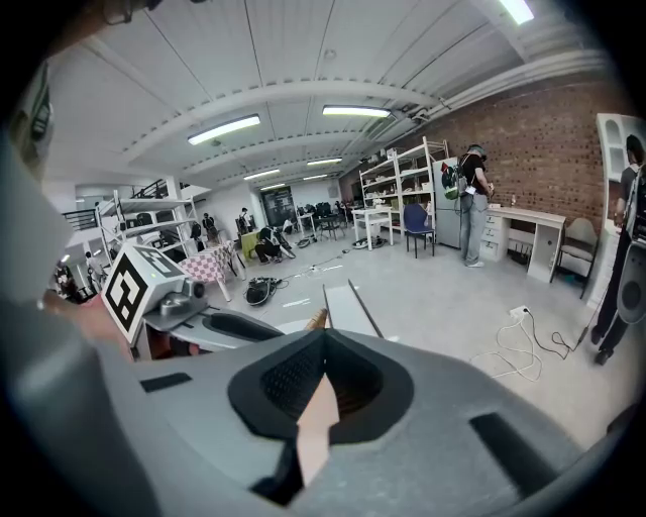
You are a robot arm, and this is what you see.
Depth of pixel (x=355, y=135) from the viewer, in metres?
3.569 m
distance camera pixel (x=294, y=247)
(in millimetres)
4364 mm
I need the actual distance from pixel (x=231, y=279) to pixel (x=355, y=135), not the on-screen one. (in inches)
189.6 in
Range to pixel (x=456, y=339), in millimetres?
858 mm
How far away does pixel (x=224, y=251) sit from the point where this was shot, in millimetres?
2183 mm
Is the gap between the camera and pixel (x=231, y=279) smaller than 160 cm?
no
